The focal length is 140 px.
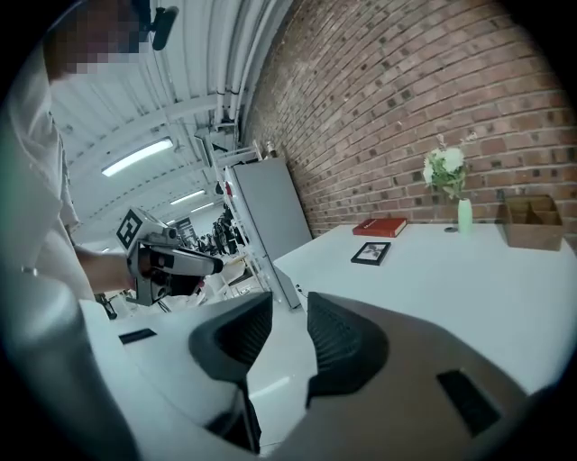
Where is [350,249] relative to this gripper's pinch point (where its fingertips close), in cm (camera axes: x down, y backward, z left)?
(5.0, -49.6, -29.1)

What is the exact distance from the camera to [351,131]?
643 millimetres

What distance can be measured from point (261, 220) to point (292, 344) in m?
1.104

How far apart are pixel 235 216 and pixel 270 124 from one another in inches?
44.48

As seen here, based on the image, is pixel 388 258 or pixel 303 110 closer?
pixel 388 258

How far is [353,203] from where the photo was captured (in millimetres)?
857

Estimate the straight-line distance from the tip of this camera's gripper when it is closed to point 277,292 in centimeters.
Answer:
139.8

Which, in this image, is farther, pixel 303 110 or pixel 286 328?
pixel 286 328

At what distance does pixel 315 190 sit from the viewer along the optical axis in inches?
45.48

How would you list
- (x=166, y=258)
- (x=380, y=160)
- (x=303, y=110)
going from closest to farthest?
(x=166, y=258) < (x=380, y=160) < (x=303, y=110)

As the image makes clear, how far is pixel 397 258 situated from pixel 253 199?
1.065 meters

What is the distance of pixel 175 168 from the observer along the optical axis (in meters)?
2.632

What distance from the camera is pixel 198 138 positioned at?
180.1 cm

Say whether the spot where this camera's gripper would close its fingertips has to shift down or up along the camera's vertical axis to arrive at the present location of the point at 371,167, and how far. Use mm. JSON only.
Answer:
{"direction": "up", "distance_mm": 386}

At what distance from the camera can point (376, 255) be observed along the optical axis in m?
0.452

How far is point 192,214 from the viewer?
11.105 ft

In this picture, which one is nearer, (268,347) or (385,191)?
(385,191)

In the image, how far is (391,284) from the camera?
1.020ft

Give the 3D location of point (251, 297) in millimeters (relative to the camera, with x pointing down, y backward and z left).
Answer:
(49, -89, 26)

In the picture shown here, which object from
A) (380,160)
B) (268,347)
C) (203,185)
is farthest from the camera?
(203,185)

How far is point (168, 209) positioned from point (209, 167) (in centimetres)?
187.7

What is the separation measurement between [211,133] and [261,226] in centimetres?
193.6

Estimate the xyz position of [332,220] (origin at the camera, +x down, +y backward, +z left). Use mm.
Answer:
(-65, -1115, -358)

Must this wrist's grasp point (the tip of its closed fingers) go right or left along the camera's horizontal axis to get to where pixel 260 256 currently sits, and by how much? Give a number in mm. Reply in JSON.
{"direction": "left", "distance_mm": 270}

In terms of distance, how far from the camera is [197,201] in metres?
3.462

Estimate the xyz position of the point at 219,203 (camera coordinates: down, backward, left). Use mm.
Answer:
(-680, -3596, 1977)

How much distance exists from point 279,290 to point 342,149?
126.2 cm
